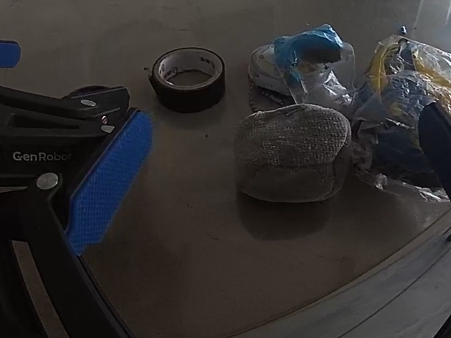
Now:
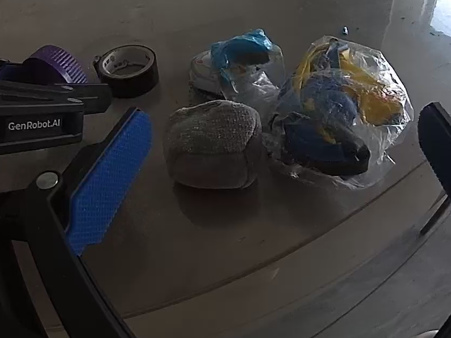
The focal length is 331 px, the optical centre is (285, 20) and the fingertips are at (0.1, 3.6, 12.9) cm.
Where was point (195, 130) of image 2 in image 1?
[281, 139]
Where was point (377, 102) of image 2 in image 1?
out of view
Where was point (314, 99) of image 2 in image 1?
[400, 104]
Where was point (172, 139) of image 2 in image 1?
[251, 149]
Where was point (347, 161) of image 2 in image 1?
[433, 172]
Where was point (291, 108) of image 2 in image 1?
[379, 113]
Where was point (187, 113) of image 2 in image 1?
[264, 118]
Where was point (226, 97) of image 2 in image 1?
[297, 98]
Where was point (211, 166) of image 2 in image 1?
[295, 178]
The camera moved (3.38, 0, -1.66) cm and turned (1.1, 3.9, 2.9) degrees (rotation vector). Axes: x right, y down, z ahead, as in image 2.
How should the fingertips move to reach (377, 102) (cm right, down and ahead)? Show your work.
Match in image 1: out of view, so can't triangulate
Estimated depth ≈ 17.6 cm
Right of the camera ≈ 5.2 cm
Down from the camera ≈ 4.6 cm
Offset = (right, down, depth) − fingertips = (5.2, 4.6, 17.6) − (0.1, 3.6, 12.9) = (5.1, 1.0, 4.7) cm
Between the fingers? no
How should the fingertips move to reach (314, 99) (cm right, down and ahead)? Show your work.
Match in image 1: (400, 104)
Lens distortion: too large to triangulate
Estimated depth ≈ 16.9 cm
Right of the camera = (x − centre x) × depth ÷ focal length = (314 − 285) × 16.9 ÷ 331 = 1.5 cm
Down from the camera = (y − centre y) × depth ÷ focal length = (99 − 20) × 16.9 ÷ 331 = 4.0 cm
Offset = (right, down, depth) − fingertips = (1.5, 4.0, 16.9) − (0.1, 3.6, 12.9) = (1.4, 0.4, 4.0) cm
Between the fingers? no
